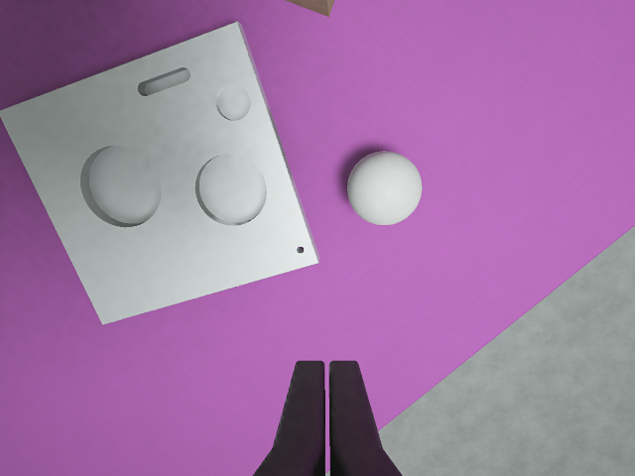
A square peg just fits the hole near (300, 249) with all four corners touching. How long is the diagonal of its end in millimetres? 5 mm
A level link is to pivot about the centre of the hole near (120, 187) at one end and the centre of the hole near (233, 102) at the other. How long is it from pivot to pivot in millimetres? 90 mm
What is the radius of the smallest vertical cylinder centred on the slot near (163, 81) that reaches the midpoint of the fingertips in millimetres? 130 mm
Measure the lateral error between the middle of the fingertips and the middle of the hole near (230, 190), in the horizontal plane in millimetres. 68 mm
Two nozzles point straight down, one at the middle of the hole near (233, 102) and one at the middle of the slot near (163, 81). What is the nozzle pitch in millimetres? 42 mm
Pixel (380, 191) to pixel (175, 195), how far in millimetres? 128 mm
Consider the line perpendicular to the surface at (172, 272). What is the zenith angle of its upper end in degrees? 0°
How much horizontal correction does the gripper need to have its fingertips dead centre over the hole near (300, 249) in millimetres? 29 mm
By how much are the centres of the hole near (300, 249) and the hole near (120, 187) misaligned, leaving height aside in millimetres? 119 mm
